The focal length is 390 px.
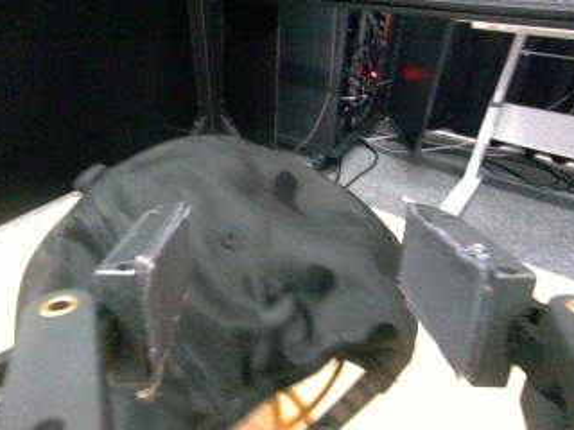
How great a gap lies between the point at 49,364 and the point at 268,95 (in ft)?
5.243

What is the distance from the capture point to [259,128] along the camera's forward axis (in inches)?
66.15

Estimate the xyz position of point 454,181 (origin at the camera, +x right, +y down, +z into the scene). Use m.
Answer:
(0.760, -0.152, 1.842)

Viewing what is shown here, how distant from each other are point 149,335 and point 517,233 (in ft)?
5.652

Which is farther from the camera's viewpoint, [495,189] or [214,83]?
[495,189]

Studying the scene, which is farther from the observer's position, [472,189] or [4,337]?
[472,189]

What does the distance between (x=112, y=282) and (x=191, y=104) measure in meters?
1.696

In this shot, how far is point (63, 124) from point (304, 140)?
3.117ft

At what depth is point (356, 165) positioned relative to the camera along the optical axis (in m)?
1.938

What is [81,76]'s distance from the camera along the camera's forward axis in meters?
1.215

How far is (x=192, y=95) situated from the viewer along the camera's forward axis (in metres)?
1.635

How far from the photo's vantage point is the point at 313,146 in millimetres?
1740

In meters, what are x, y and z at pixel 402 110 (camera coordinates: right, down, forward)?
(0.554, -0.508, 1.931)

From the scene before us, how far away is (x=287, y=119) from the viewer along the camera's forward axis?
1.693 metres

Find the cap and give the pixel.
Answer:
[235, 269]

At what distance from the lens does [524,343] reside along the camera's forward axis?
71mm

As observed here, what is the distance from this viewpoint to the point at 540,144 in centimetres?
154.8

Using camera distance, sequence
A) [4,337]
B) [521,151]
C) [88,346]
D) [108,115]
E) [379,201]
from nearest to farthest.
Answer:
[88,346] < [4,337] < [108,115] < [379,201] < [521,151]

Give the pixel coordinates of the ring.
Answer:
[307, 398]
